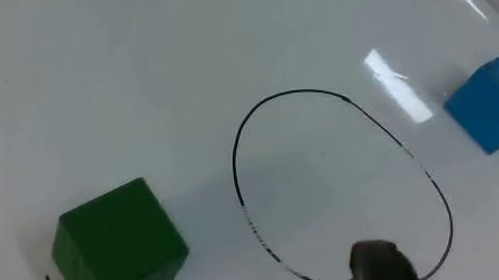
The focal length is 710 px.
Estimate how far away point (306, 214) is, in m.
0.442
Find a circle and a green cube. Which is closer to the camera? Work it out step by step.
Circle: at (325, 179), depth ≈ 46.2 cm
Green cube: at (119, 251), depth ≈ 34.0 cm
Depths: 34.0 < 46.2
Closer to the camera: green cube
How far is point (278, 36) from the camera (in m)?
0.535
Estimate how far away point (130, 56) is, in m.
0.488
